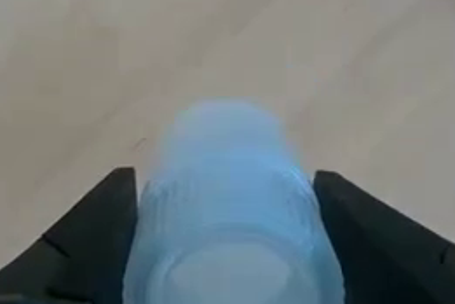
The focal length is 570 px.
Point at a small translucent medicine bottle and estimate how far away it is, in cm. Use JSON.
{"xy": [230, 252], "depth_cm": 7.8}
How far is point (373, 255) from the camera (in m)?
0.07
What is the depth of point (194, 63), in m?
0.24
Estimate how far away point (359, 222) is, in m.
0.08
